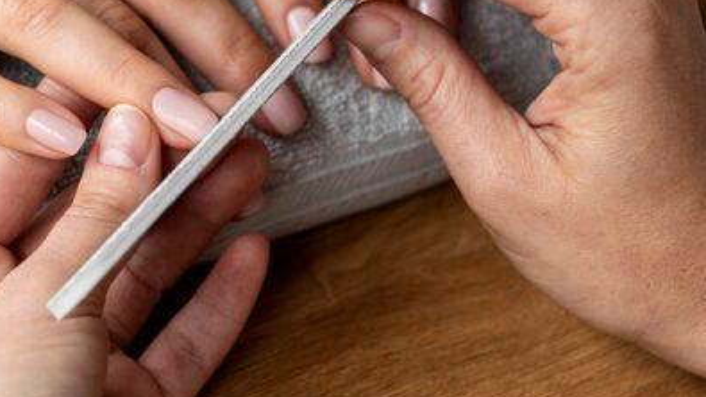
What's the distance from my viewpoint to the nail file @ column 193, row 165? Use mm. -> 692 mm.
